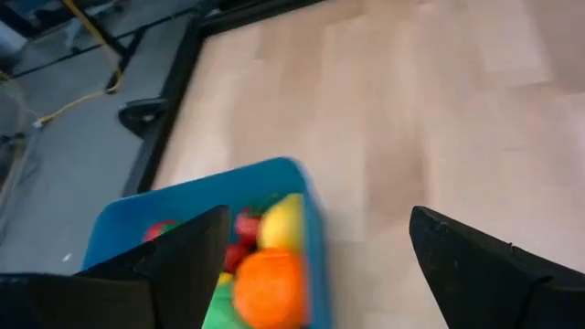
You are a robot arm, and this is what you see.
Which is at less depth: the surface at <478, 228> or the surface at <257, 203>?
The surface at <478, 228> sits closer.
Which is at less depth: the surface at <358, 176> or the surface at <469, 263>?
The surface at <469, 263> sits closer.
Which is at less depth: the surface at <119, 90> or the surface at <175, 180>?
The surface at <175, 180> sits closer.
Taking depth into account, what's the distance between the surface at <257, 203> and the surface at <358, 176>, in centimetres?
approx 8.6 centimetres
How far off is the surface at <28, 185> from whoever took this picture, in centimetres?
Roughly 207.6 centimetres from the viewpoint.
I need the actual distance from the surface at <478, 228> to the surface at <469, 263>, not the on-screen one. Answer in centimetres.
Around 14.3 centimetres, point to point.
